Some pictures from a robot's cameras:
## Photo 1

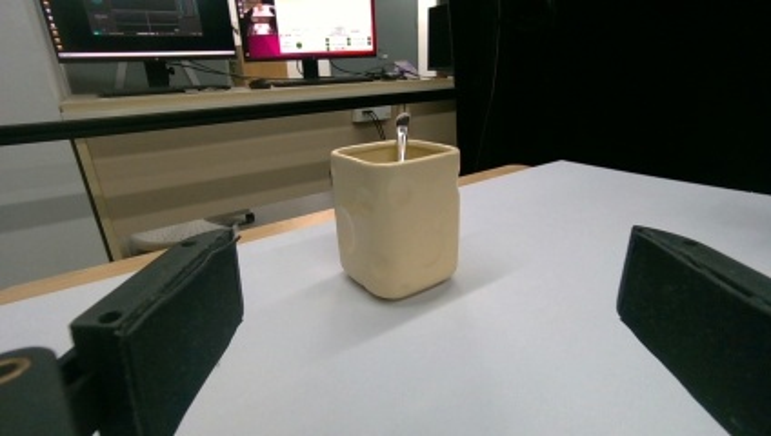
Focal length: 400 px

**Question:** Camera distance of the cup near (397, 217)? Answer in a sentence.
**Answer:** It's roughly 273 millimetres from the lens.

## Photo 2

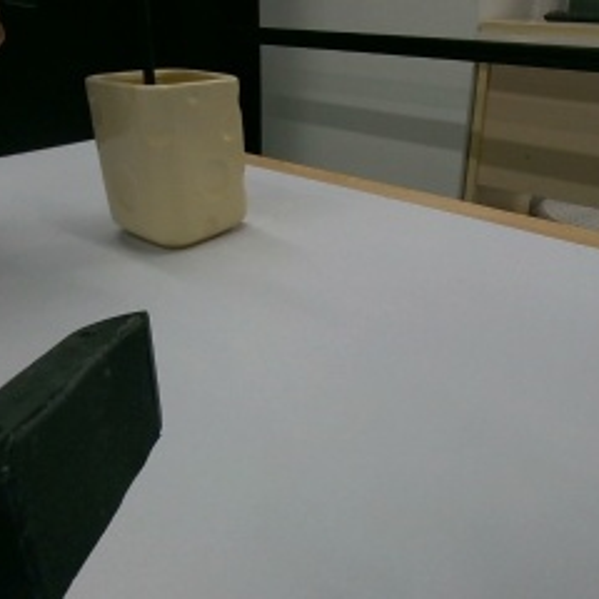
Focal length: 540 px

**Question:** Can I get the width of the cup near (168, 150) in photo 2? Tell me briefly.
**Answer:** Looks like 98 millimetres.

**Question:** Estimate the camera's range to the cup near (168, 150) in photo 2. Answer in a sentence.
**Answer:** The camera is 345 millimetres from the cup near (168, 150) in photo 2.

